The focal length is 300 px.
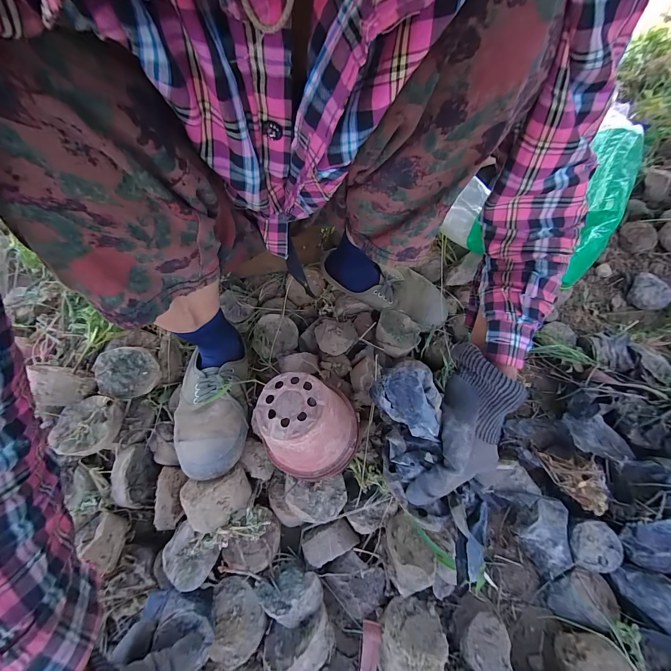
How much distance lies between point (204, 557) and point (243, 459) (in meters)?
0.111

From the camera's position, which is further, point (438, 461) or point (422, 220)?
point (438, 461)

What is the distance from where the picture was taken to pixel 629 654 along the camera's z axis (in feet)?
0.975

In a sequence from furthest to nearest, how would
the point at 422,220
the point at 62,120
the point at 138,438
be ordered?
the point at 138,438
the point at 422,220
the point at 62,120

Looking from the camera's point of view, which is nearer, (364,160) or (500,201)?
(364,160)

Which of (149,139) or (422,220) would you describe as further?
(422,220)

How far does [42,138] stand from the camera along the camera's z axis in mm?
123

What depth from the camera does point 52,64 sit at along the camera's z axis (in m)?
0.116

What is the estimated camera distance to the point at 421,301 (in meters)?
0.491

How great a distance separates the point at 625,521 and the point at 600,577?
7.4 cm

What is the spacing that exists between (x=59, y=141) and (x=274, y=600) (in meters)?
0.429

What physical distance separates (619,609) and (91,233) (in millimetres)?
609

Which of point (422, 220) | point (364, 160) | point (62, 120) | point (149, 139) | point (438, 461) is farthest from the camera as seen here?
point (438, 461)

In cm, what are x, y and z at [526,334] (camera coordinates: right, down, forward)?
(17.4, -0.1, 27.5)

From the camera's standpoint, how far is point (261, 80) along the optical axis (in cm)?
16.4

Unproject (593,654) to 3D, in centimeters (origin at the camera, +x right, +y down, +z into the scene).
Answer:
(26.3, 32.6, 30.9)

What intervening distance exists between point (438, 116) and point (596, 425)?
0.486 m

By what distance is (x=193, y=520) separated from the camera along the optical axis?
33.3 centimetres

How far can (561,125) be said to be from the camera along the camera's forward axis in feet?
0.633

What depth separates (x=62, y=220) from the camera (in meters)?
0.147

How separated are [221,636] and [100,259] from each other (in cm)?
41.4

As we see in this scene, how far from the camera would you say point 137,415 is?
42.6 centimetres

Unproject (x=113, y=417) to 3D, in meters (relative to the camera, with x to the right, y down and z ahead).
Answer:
(-0.285, 0.105, 0.388)
